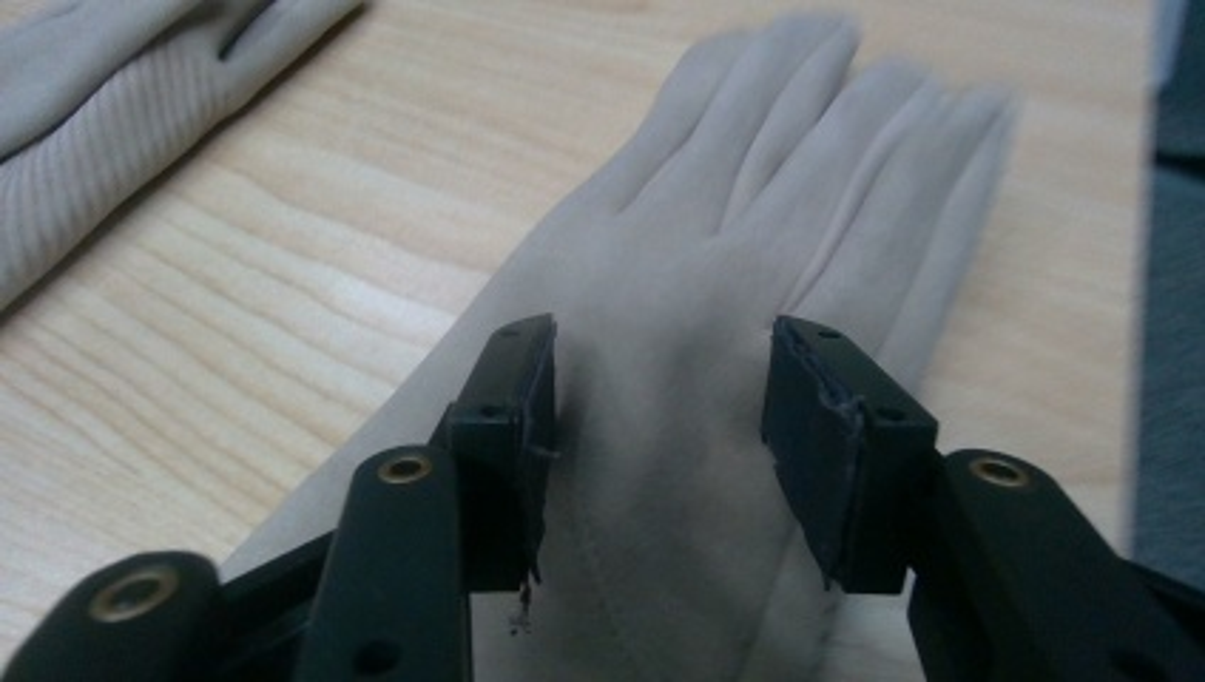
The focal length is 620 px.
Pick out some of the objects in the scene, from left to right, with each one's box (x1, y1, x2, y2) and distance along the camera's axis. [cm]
- gray fabric glove: [0, 0, 361, 310], 14.6 cm
- gray fabric glove: [225, 17, 1012, 682], 14.1 cm

